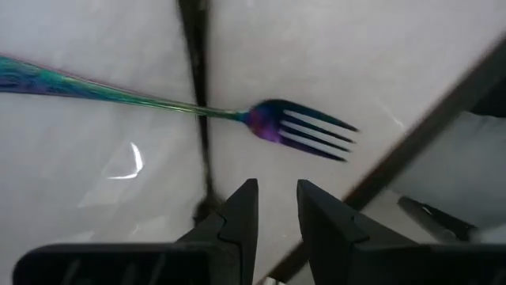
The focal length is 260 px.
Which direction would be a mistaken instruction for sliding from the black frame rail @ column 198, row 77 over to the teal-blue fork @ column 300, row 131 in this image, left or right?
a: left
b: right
a

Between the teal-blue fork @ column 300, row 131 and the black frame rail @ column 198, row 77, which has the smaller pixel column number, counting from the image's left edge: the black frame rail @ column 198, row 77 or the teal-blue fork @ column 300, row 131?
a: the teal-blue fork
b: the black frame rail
b

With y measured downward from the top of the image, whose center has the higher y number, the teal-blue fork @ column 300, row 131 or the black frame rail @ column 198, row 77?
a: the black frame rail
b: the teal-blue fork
b

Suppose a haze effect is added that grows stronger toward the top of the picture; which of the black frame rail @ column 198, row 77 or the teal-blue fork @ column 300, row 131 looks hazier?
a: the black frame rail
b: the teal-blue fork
a

